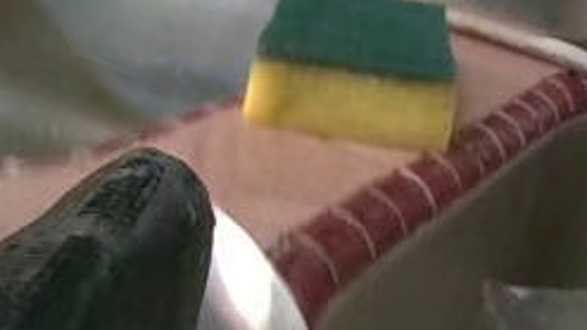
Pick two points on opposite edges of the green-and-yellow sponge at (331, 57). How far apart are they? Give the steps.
True span ≈ 6.3 cm
Edge pixels: (260, 44), (454, 82)
Span in the image = √((454 - 260)² + (82 - 44)²) = 198 px
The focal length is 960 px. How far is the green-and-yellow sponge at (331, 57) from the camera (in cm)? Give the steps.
Distance = focal length · true span / span in the image = 960 · 6.3 / 198 = 30.5 cm
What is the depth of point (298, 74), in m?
0.306
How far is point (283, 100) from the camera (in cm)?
30.8
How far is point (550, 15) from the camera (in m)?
0.433
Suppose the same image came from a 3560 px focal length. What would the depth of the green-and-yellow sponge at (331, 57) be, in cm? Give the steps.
Distance = focal length · true span / span in the image = 3560 · 6.3 / 198 = 113.3 cm
